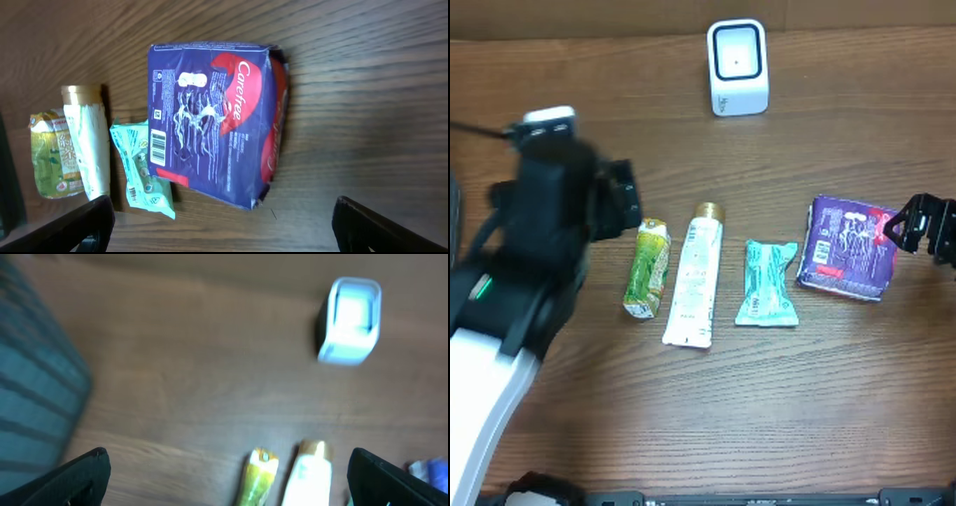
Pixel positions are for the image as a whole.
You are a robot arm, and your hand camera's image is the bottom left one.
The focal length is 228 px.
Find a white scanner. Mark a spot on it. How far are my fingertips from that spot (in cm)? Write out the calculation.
Where the fingertips would meet: at (222, 460), depth: about 9.5 cm
White scanner: at (350, 320), depth: about 40.6 cm
Ahead = object depth - fingertip depth = 40.6 - 9.5 = 31.1 cm
Right of the fingertips: about 22.6 cm
Down from the fingertips: about -14.1 cm
Straight-line distance = sqrt(ahead^2 + right^2 + down^2) = sqrt(31.1^2 + 22.6^2 + (-14.1)^2) = 40.9 cm
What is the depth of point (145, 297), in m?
0.50
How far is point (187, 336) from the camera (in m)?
0.46
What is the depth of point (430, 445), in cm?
38.7
